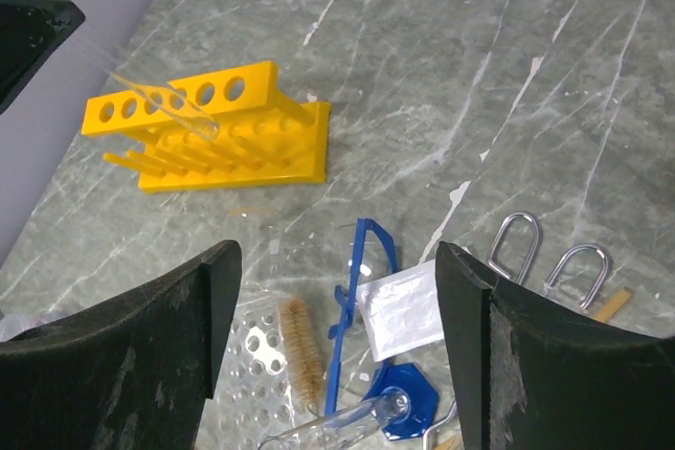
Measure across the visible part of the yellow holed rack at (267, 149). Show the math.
Real size: about 24.4 cm
Opposite edges: (83, 134), (327, 120)
Size in the image = sqrt((327 - 83)^2 + (134 - 120)^2) = 244 px
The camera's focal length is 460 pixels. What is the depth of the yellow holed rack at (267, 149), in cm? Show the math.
Distance = focal length * real size / size in the image = 460 * 24.4 / 244 = 46.0 cm
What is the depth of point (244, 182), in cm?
44.8
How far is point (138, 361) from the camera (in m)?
0.081
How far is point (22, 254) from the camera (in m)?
0.601
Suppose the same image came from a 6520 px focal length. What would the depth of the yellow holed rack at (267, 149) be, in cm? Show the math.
Distance = focal length * real size / size in the image = 6520 * 24.4 / 244 = 652.0 cm
